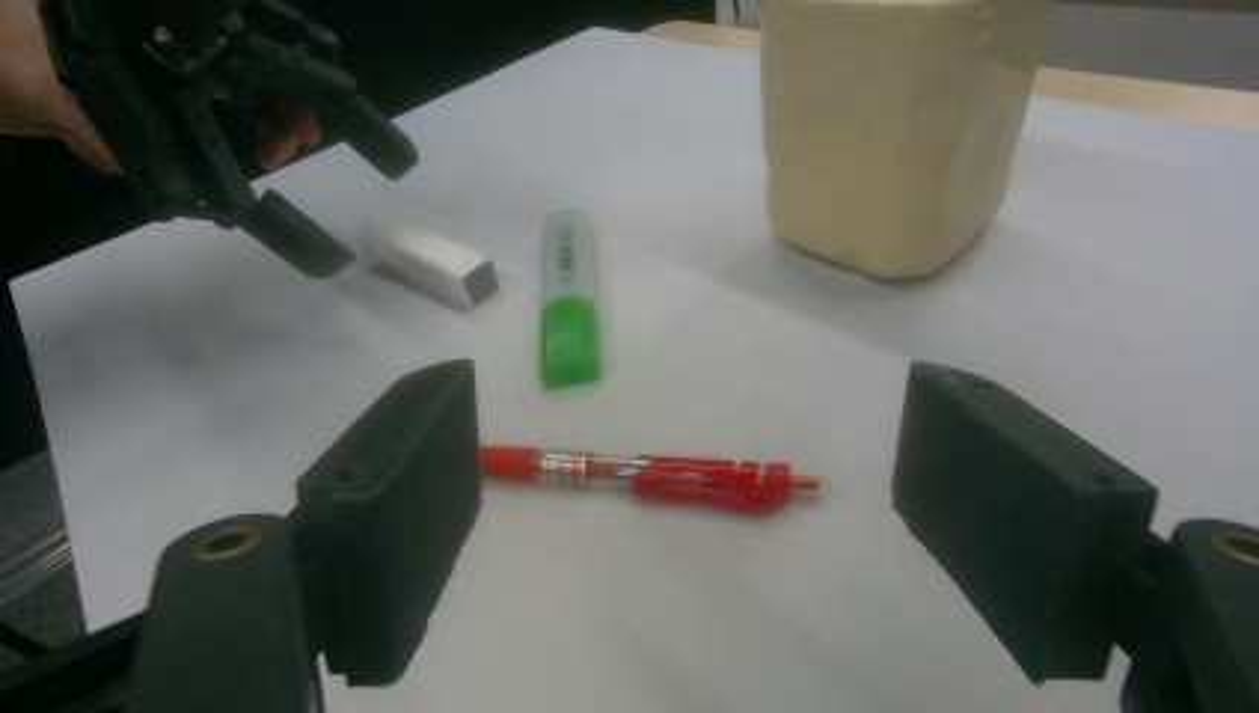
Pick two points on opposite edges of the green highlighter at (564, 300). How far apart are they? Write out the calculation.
Physical span ≈ 2.2 cm
Opposite edges: (544, 300), (595, 300)
Span in pixels = 595 - 544 = 51 px
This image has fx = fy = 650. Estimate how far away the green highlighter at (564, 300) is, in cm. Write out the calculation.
Distance = focal length × physical span / span in pixels = 650 × 2.2 / 51 = 28.0 cm
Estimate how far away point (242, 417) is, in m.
0.278
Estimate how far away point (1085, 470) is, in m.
0.069
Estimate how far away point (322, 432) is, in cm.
26.4
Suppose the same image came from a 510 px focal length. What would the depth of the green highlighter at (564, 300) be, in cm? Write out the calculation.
Distance = focal length × physical span / span in pixels = 510 × 2.2 / 51 = 22.0 cm
